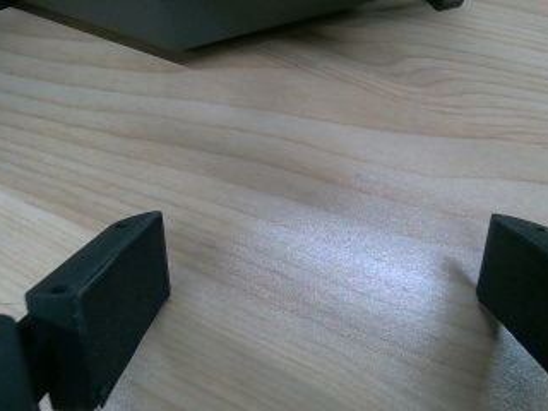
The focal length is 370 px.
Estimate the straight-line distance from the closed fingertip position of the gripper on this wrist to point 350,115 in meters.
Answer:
0.04

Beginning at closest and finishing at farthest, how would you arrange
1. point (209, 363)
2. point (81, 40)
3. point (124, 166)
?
point (209, 363), point (124, 166), point (81, 40)

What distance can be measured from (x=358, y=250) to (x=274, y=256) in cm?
1.7

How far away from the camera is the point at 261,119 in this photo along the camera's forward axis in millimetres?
95

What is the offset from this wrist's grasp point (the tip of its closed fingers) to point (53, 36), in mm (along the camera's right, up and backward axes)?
(-79, 56, 0)

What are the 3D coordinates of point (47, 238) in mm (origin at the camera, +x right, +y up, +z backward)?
(-48, -7, -80)

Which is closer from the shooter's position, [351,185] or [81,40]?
[351,185]

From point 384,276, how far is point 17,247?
0.249 ft

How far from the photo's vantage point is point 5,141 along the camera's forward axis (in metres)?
0.09

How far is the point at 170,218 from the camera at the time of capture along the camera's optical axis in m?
0.08

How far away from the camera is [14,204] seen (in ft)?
0.28

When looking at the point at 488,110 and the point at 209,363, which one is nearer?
the point at 209,363

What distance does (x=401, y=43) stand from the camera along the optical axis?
10.8 cm

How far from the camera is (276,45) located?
0.11 metres

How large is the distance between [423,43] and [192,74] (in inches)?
2.67

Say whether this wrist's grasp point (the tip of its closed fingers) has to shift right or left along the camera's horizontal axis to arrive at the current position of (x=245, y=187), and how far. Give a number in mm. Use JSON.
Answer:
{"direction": "left", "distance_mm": 20}

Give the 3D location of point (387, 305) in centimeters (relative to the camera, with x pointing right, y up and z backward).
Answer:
(2.2, -1.9, -7.1)

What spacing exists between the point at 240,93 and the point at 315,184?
0.03m

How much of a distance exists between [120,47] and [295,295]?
3.46 inches

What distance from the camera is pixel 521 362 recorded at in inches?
2.54

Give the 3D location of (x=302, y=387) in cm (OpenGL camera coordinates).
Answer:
(0.5, -3.2, -6.5)

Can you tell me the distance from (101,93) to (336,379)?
0.296 ft

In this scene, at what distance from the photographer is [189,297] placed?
0.241ft

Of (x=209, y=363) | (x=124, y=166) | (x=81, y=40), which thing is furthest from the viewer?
(x=81, y=40)

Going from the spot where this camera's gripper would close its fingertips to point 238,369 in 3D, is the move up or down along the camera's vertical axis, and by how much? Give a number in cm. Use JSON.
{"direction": "down", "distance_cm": 2.3}

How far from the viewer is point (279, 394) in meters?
0.07

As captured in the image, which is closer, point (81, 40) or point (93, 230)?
point (93, 230)
